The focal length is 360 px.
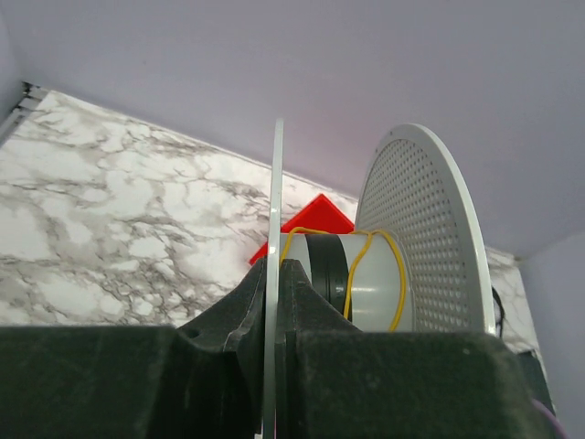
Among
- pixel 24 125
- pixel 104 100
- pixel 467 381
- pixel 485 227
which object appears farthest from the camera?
pixel 485 227

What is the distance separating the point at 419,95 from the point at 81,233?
1.903ft

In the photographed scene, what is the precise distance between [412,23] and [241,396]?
0.566 meters

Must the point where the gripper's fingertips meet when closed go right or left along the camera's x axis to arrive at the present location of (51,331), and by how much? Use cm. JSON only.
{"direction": "left", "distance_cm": 1.7}

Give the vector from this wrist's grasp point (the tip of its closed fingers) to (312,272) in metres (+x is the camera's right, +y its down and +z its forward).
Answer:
(0.014, 0.004, 0.018)

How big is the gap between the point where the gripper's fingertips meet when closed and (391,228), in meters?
0.071

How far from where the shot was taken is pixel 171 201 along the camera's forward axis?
627mm

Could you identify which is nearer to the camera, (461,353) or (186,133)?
(461,353)

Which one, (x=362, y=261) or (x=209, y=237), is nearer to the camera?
(x=362, y=261)

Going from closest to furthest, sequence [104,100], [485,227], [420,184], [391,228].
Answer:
[420,184] < [391,228] < [104,100] < [485,227]

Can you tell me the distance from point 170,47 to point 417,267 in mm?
572

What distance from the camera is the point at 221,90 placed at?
626mm

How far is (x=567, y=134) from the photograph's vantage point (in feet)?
2.029

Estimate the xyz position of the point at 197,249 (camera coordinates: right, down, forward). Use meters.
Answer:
(-0.163, 0.043, 0.601)

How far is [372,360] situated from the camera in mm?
32

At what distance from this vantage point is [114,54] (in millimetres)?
593

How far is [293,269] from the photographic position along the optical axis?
128 mm

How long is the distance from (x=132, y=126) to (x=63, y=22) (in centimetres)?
18.7

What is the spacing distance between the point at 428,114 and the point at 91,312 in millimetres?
616

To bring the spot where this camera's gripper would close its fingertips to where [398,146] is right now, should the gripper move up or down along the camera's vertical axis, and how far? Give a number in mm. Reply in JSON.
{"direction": "up", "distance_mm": 58}

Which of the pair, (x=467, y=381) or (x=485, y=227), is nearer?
(x=467, y=381)

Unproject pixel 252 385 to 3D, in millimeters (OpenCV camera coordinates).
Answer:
(-8, 32, 72)

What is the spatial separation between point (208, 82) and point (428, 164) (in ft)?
1.821

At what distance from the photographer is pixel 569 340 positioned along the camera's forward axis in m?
0.771

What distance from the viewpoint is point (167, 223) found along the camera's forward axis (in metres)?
0.605

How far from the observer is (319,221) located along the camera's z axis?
0.690m

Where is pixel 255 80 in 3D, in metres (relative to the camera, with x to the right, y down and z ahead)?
(-0.067, -0.243, 0.603)
